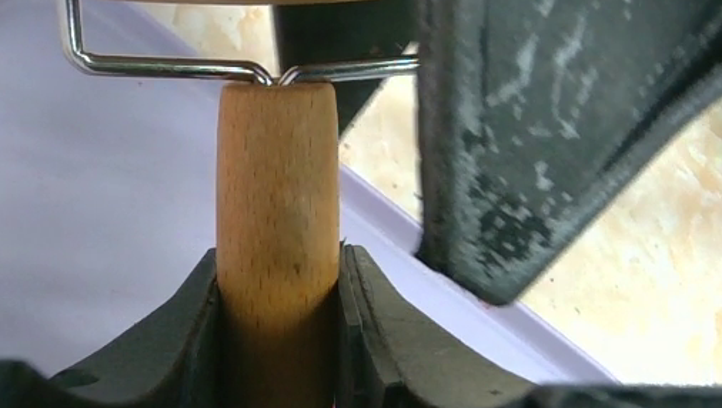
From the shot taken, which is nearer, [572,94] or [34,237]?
[572,94]

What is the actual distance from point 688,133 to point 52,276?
12.56 inches

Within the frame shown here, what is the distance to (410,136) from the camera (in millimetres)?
270

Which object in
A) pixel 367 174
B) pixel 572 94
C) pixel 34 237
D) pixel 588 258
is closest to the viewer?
pixel 572 94

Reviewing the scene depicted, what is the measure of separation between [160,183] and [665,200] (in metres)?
0.25

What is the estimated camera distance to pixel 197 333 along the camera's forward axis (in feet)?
0.30

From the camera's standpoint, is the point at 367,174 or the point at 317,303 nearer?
the point at 317,303

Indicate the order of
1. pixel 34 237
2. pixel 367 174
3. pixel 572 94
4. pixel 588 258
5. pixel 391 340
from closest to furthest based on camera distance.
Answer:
pixel 572 94 → pixel 391 340 → pixel 34 237 → pixel 367 174 → pixel 588 258

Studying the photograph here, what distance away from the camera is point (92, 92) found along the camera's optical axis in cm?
21.4

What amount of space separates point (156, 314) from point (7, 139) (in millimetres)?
136

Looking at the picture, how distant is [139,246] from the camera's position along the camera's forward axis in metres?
0.20

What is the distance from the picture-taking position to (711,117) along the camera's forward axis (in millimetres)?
357

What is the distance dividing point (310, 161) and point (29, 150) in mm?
138

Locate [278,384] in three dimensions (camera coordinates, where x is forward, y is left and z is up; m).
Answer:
(0.113, 0.015, -0.033)

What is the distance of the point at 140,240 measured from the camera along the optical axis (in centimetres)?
20.6

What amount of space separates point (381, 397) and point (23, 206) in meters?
0.16

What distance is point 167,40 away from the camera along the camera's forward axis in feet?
0.77

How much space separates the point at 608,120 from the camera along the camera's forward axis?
67mm

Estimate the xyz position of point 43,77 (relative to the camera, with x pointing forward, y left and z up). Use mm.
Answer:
(208, 114, 45)

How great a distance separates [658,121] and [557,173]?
0.01 m

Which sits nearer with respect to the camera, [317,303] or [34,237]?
[317,303]

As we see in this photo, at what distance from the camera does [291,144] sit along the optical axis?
106mm

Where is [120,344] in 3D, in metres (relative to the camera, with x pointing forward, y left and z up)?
(0.086, 0.035, -0.020)
